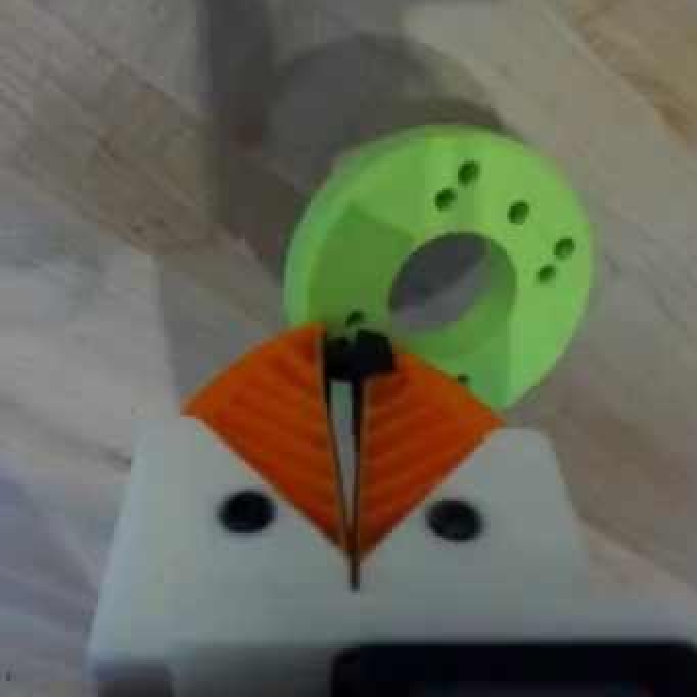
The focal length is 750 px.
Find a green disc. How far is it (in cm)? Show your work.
Position in the image: (493, 187)
Edges: (313, 193), (585, 309)
Apparent size = sqrt((585 - 313)**2 + (309 - 193)**2) = 296 px
True size ~ 8.2 cm
Depth = focal length * true size / apparent size = 750 * 8.2 / 296 = 20.8 cm
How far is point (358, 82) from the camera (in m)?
0.226
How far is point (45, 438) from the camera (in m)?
0.265
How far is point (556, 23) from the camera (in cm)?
22.8
